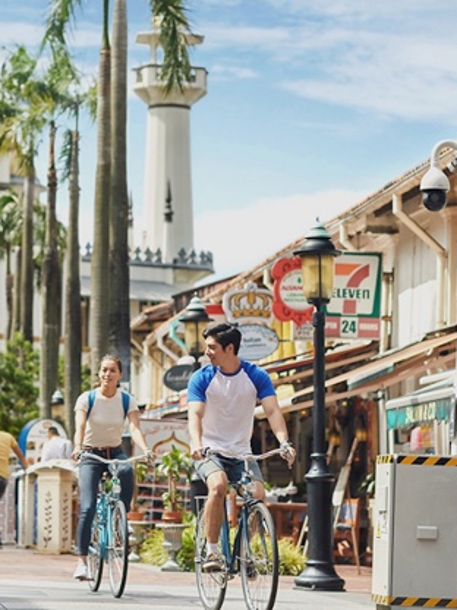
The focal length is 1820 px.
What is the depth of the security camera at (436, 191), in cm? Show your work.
Endpoints: (434, 166), (434, 211)
True span ≈ 36.8 cm
Apparent span = 211 - 166 = 45 px
Depth = focal length * true span / apparent span = 1820 * 36.8 / 45 = 1488.4 cm
